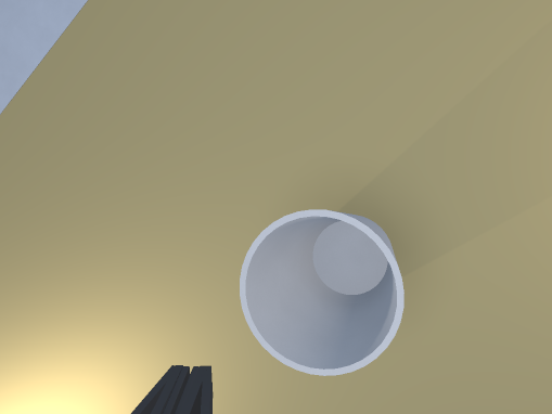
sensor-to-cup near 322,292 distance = 29.9 centimetres
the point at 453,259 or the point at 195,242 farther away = the point at 195,242
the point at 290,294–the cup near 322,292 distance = 3.5 centimetres
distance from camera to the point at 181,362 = 34.9 centimetres
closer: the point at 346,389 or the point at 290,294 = the point at 290,294
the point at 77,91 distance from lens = 35.7 centimetres
